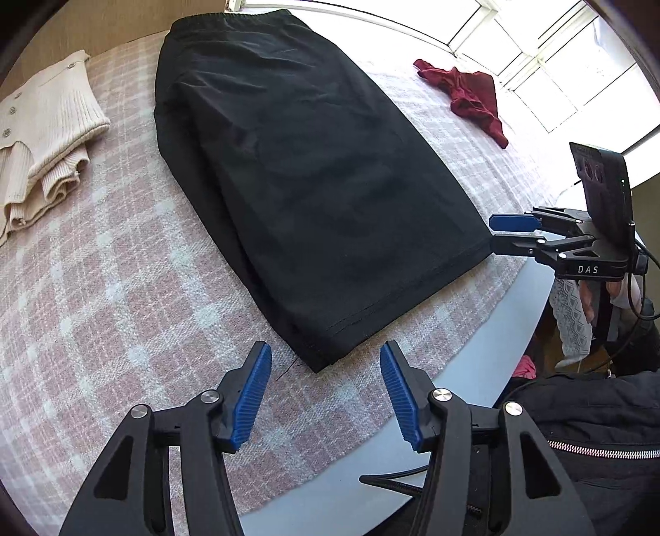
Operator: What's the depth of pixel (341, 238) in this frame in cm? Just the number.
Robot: 16.5
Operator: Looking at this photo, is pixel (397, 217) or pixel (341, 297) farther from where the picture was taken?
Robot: pixel (397, 217)
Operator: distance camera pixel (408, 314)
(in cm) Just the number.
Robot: 16.7
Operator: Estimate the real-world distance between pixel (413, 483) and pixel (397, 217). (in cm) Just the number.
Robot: 20.2
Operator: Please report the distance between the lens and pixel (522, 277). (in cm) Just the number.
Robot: 23.8
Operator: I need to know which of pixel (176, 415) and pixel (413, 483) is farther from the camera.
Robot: pixel (413, 483)
